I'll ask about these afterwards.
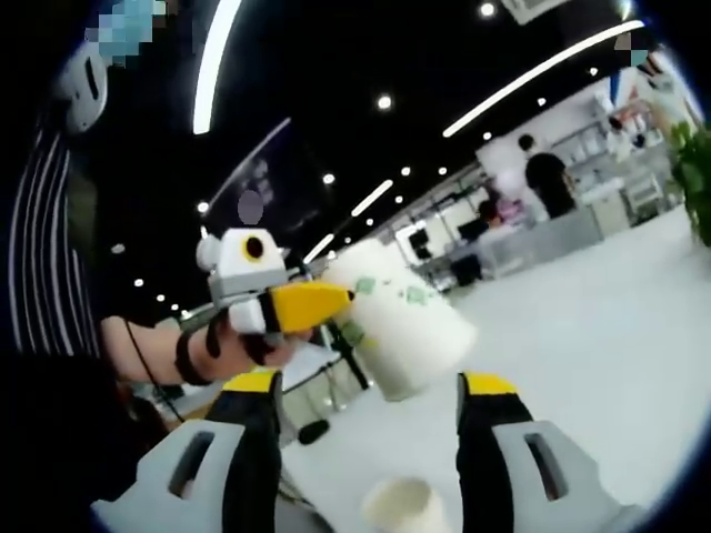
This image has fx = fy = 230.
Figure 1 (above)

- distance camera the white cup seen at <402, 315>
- around 118 millimeters
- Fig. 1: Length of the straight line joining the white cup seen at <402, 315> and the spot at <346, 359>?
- around 736 millimeters
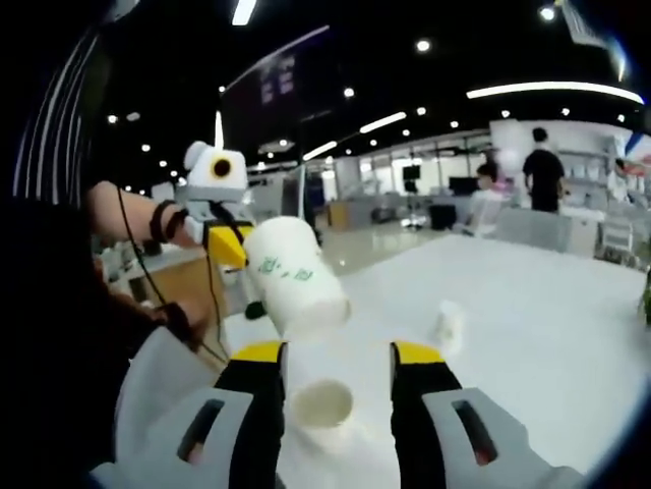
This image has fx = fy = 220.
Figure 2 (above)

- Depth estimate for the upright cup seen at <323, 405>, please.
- around 174 millimeters
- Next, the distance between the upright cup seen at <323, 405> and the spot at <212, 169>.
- around 284 millimeters
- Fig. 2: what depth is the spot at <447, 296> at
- around 513 millimeters
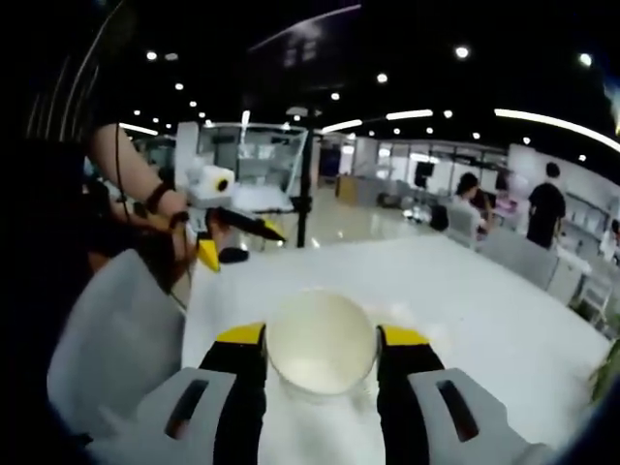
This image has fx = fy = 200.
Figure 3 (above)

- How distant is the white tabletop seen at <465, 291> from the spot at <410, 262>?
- around 233 millimeters
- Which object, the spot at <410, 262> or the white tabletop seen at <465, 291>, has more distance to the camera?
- the spot at <410, 262>
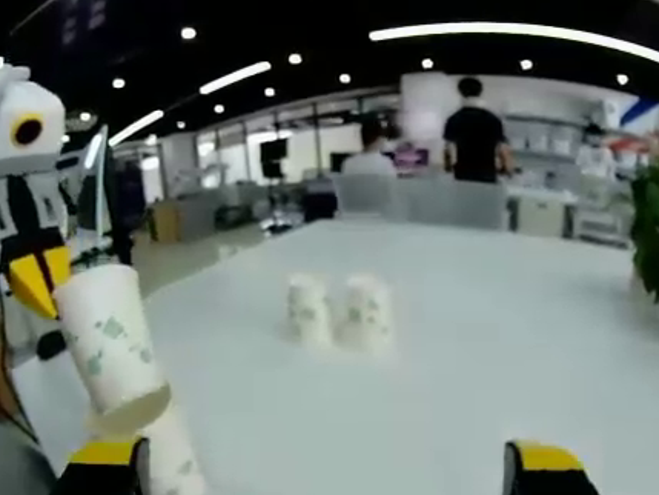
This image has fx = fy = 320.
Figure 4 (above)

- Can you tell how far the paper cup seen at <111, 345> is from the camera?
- around 153 millimeters
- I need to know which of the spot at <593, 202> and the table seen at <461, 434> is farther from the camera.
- the spot at <593, 202>
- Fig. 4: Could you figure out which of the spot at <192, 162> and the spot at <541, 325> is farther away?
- the spot at <192, 162>
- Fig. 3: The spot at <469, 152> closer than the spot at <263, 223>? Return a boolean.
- false
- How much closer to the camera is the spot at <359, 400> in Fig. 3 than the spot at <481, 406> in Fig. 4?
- 47 millimeters
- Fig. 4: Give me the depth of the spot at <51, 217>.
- around 177 millimeters
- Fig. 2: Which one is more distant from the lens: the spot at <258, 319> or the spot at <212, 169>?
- the spot at <258, 319>
